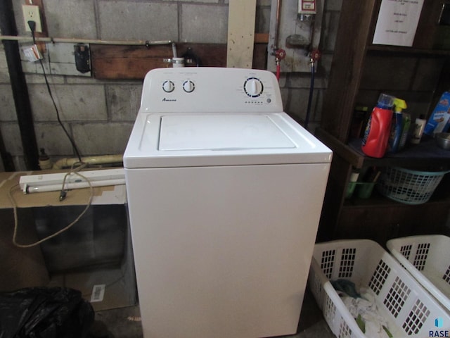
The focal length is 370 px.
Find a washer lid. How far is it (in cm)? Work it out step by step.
Location: (221, 140)
Edges: (129, 140), (330, 151)
Size in the image = sqrt((330 - 129)^2 + (151 - 140)^2) = 201 px
Real size: about 67.3 cm
Distance from the camera = focal length * real size / size in the image = 370 * 67.3 / 201 = 123.9 cm
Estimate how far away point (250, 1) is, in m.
1.706
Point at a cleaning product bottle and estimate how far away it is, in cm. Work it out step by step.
Location: (378, 127)
Edges: (371, 156), (387, 94)
Size in the image = sqrt((387 - 371)^2 + (156 - 94)^2) = 64 px
Real size: about 26.0 cm
Distance from the camera = focal length * real size / size in the image = 370 * 26.0 / 64 = 150.3 cm
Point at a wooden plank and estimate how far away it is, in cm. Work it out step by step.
Location: (148, 58)
Edges: (92, 63), (226, 51)
Size in the image = sqrt((226 - 92)^2 + (63 - 51)^2) = 135 px
Real size: about 62.7 cm
Distance from the camera = focal length * real size / size in the image = 370 * 62.7 / 135 = 171.8 cm
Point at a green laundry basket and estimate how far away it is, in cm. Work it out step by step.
Location: (408, 184)
Edges: (377, 184), (439, 183)
Size in the image = sqrt((439 - 377)^2 + (184 - 183)^2) = 62 px
Real size: about 29.2 cm
Distance from the camera = focal length * real size / size in the image = 370 * 29.2 / 62 = 174.3 cm
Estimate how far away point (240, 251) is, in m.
1.299
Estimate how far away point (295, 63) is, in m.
1.840
